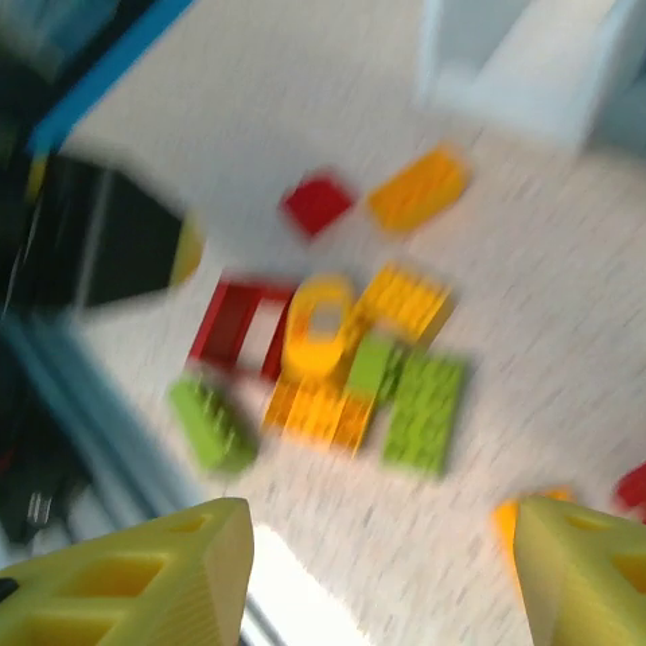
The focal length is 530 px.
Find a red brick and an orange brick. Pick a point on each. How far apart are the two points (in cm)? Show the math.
Red brick: pixel (316, 202), depth ≈ 36.5 cm
Orange brick: pixel (416, 189), depth ≈ 33.6 cm
Offset in the image plane ≈ 6.7 cm
Depth offset = 36.5 - 33.6 = 2.9 cm
Straight-line distance = √(offset in the image plane² + depth offset²) = √(6.7² + 2.9²) = 7.3 cm
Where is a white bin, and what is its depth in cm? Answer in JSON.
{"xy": [534, 67], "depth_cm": 36.7}
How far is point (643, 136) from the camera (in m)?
0.267
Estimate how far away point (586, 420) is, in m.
0.269
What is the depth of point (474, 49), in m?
0.364
